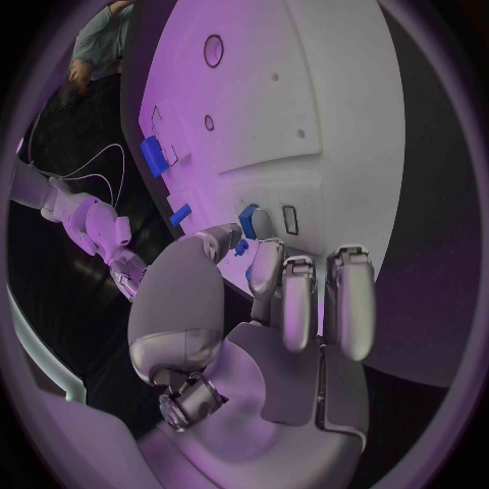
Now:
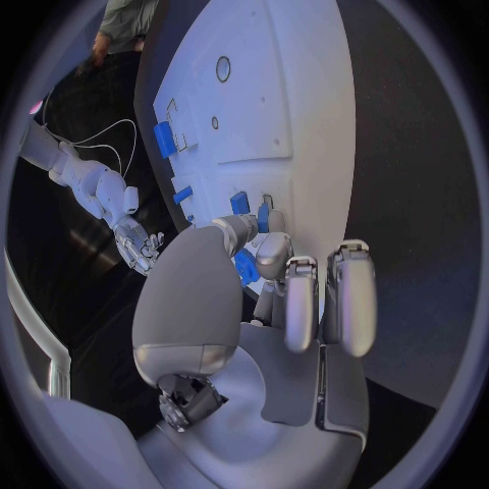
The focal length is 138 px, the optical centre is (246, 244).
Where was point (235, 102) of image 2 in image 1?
[235, 89]
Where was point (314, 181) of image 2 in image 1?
[352, 183]
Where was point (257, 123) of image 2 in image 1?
[269, 112]
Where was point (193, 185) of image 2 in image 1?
[190, 203]
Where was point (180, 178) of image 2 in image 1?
[176, 197]
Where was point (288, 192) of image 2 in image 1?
[318, 199]
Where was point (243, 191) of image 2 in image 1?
[255, 203]
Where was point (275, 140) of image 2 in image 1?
[298, 131]
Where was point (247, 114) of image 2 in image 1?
[252, 102]
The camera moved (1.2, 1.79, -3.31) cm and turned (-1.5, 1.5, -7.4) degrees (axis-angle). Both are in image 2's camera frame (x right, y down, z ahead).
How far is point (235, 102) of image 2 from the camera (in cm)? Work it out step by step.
In image 1: (235, 89)
Lens distortion: too large to triangulate
Estimated depth ≈ 10.6 cm
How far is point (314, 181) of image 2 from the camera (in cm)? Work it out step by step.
In image 1: (352, 183)
Lens distortion: too large to triangulate
Estimated depth ≈ 10.3 cm
